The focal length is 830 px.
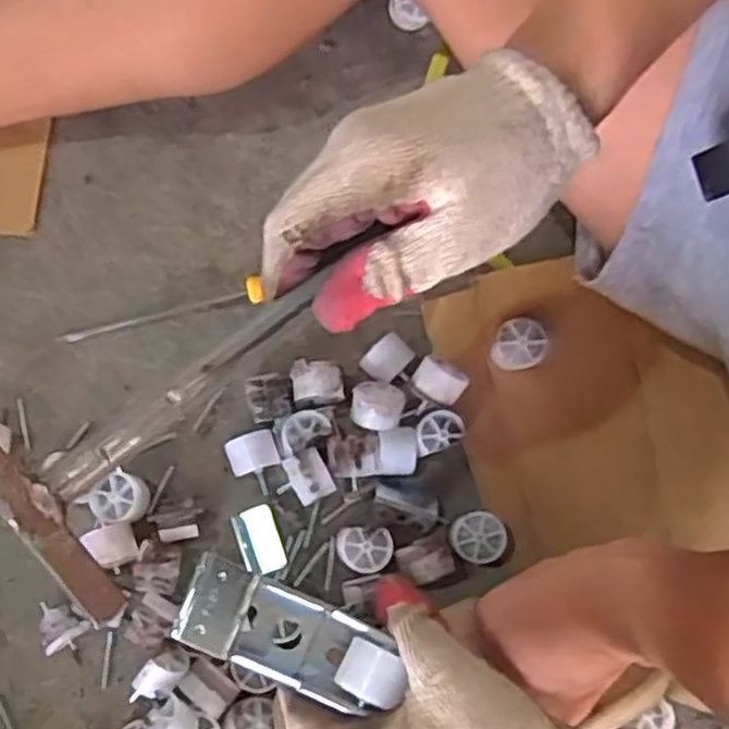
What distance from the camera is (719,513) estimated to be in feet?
1.93

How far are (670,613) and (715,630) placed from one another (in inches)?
1.49

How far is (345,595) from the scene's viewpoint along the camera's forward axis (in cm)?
54.2

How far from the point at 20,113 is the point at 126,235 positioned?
0.11m

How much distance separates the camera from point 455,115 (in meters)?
0.34

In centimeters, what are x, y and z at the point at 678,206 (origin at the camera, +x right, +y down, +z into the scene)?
(17.8, -8.8, 52.9)

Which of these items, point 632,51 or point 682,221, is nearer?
point 632,51

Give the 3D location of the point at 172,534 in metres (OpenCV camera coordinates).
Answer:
(-0.128, 0.113, 0.528)

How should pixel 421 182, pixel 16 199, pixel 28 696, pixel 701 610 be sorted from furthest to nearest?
pixel 16 199, pixel 28 696, pixel 701 610, pixel 421 182

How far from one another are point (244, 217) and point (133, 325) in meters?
0.12

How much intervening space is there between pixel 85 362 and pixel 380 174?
0.32 meters

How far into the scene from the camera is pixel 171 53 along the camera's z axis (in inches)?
22.58

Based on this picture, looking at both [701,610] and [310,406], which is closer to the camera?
[701,610]

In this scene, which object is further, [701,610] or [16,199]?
[16,199]

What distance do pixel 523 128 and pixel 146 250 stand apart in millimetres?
344

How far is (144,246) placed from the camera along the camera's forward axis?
60.7 cm

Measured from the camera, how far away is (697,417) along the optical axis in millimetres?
610

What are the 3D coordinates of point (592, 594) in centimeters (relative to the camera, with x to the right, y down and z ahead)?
(12.2, 12.7, 46.2)

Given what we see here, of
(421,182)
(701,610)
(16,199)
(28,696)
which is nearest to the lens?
(421,182)

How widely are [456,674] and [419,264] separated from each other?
0.17 m

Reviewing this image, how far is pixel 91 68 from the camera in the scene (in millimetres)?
571

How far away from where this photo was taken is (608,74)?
0.36 metres

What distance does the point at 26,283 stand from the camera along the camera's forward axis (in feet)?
1.92
